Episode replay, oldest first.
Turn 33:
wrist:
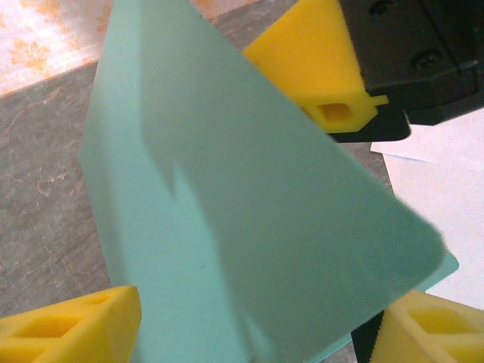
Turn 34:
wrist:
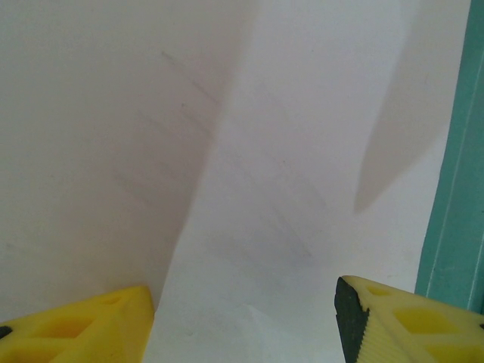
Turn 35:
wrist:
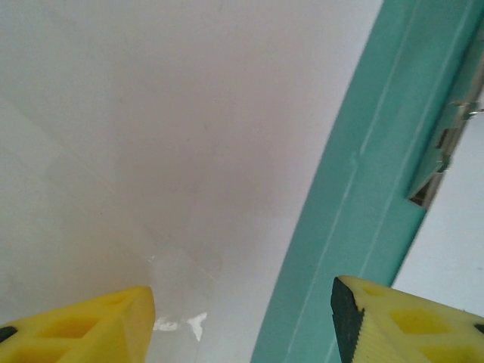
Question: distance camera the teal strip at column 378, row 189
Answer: 12.1 cm

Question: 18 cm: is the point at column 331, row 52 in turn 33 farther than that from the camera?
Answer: nope

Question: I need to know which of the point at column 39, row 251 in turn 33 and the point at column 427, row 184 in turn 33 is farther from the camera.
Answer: the point at column 39, row 251 in turn 33

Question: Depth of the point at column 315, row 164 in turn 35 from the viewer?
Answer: 10.9 cm

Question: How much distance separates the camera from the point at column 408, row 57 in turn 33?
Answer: 6.7 cm

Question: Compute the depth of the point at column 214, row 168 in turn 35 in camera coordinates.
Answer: 9.8 cm

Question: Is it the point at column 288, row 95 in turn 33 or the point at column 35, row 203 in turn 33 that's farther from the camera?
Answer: the point at column 35, row 203 in turn 33

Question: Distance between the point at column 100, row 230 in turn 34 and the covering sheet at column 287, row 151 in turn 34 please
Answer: 6.1 cm

